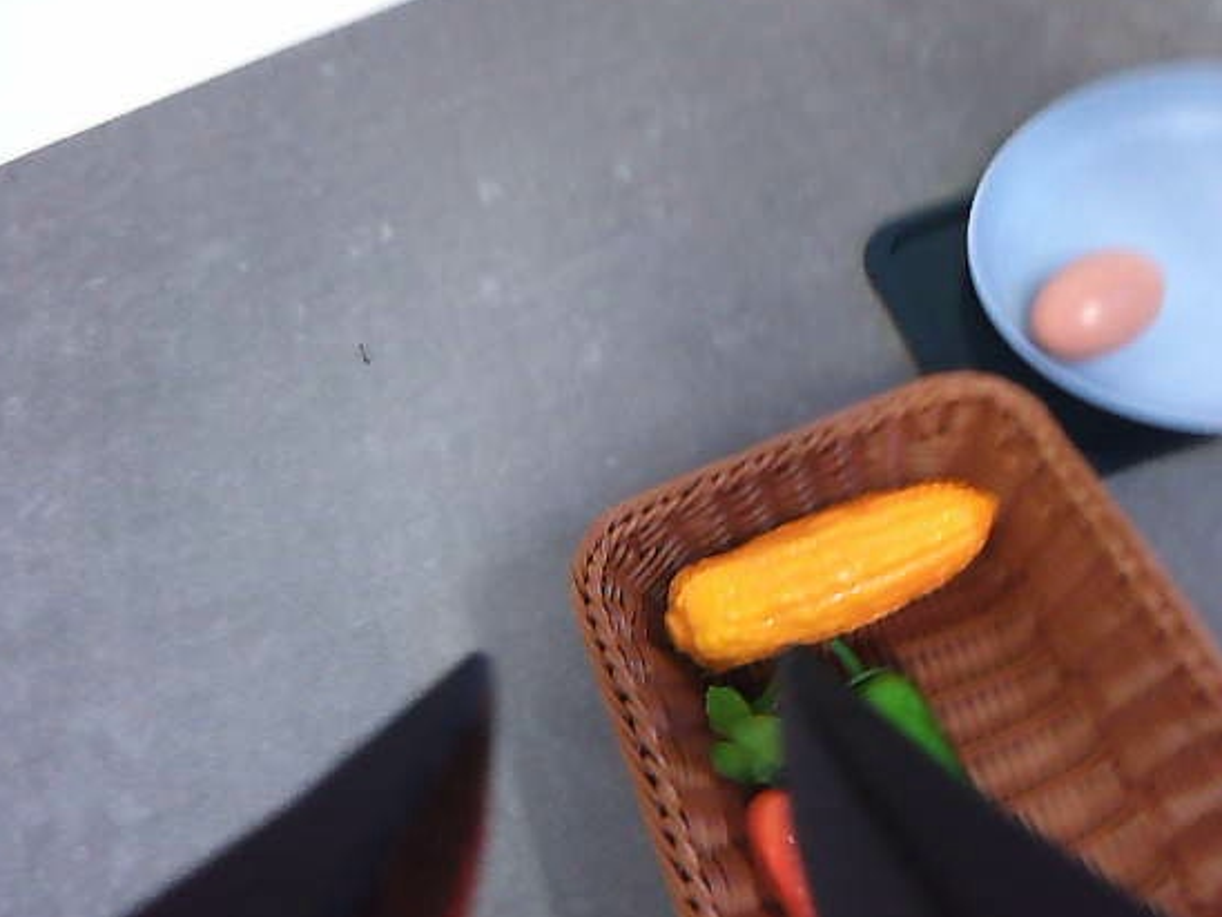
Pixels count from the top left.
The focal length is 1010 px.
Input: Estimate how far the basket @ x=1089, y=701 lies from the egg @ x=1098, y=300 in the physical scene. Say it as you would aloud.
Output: eighteen centimetres
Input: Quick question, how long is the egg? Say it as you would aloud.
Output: seven centimetres
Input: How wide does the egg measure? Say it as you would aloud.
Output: four centimetres
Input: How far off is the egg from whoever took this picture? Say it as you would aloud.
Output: forty-five centimetres
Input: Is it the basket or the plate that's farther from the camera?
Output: the plate
